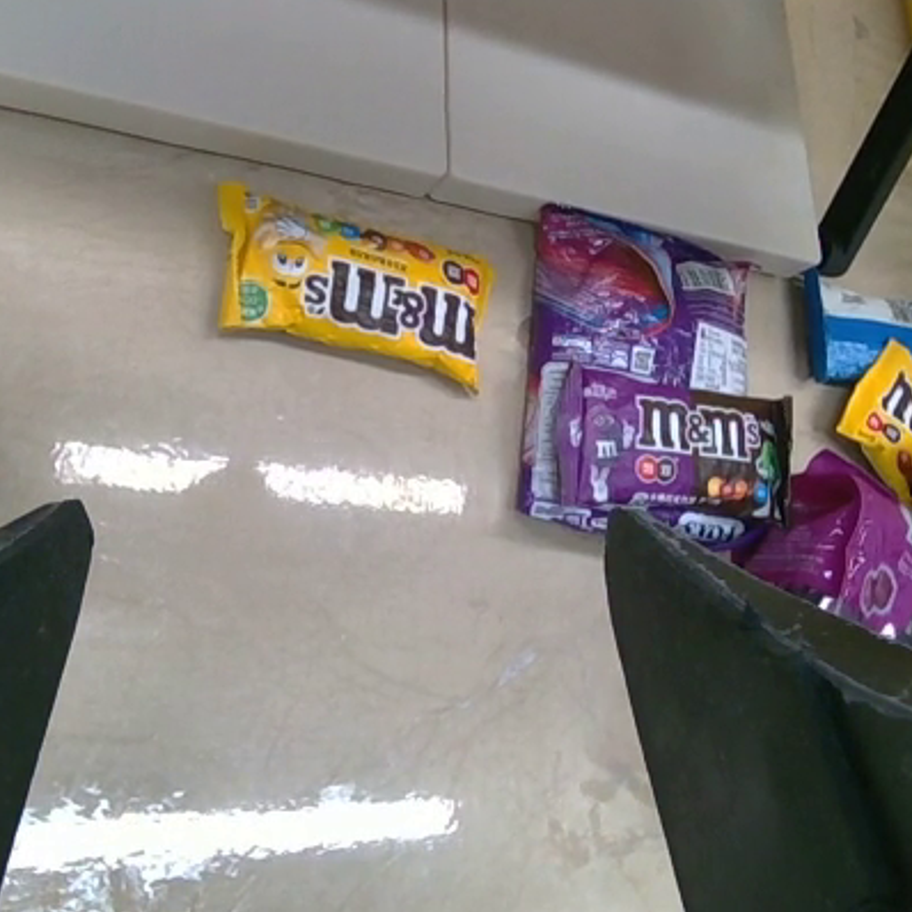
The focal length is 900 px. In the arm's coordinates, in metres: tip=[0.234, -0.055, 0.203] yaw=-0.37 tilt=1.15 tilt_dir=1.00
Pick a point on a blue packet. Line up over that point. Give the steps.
Blue packet: at (848, 328)
Where the gripper would land: (140, 576)
Offset right in the picture ~ 0.367 m
Offset up in the picture ~ 0.140 m
Picture right, in the arm's axes = (cos(yaw), sin(yaw)) = (cos(-0.37), sin(-0.37)) = (0.932, -0.362)
Picture up, in the arm's axes = (-sin(yaw), cos(yaw)) = (0.362, 0.932)
Move = offset right * picture right + offset up * picture up = 0.367 * (0.932, -0.362) + 0.140 * (0.362, 0.932) = (0.393, -0.002) m
New position = tip + move = (0.234, -0.055) + (0.393, -0.002) = (0.627, -0.057) m
Length of the move = sqrt(0.393**2 + (-0.002)**2) = 0.393 m
Lined up already (within 0.02 m)? 0.393 >= 0.02, so no
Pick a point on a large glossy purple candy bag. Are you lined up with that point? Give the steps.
Large glossy purple candy bag: at (853, 553)
Where the gripper would land: (140, 576)
Offset right in the picture ~ 0.296 m
Offset up in the picture ~ 0.014 m
Picture right, in the arm's axes = (cos(yaw), sin(yaw)) = (cos(-0.37), sin(-0.37)) = (0.932, -0.362)
Picture up, in the arm's axes = (-sin(yaw), cos(yaw)) = (0.362, 0.932)
Move = offset right * picture right + offset up * picture up = 0.296 * (0.932, -0.362) + 0.014 * (0.362, 0.932) = (0.281, -0.094) m
New position = tip + move = (0.234, -0.055) + (0.281, -0.094) = (0.515, -0.149) m
Length of the move = sqrt(0.281**2 + (-0.094)**2) = 0.296 m
Lined up (within 0.02 m)? 0.296 >= 0.02, so no
